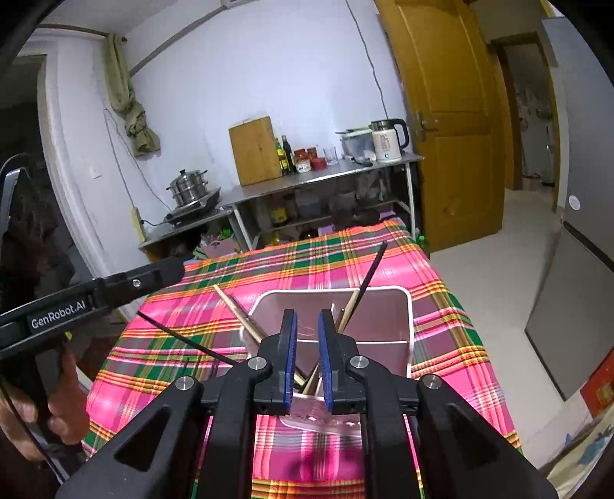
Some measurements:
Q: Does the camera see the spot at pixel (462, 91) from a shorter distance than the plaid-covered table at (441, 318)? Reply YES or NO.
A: NO.
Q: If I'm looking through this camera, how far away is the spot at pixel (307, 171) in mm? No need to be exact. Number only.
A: 1427
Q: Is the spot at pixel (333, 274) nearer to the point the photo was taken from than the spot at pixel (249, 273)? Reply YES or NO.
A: YES.
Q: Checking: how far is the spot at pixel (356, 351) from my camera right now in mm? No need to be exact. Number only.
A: 87
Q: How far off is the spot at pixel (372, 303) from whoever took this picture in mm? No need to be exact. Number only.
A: 209
